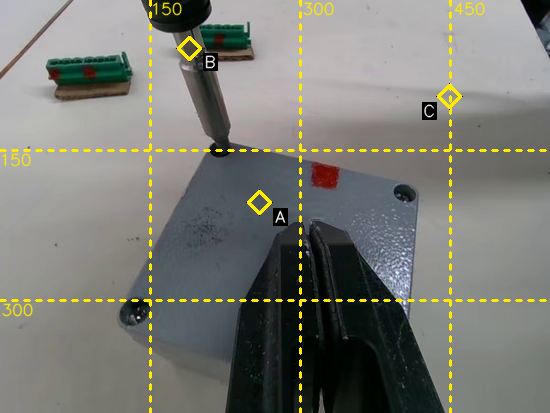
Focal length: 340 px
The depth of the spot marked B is 8.4 cm.
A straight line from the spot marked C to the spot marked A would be 18.6 cm long.
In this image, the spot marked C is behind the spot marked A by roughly 11.9 cm.
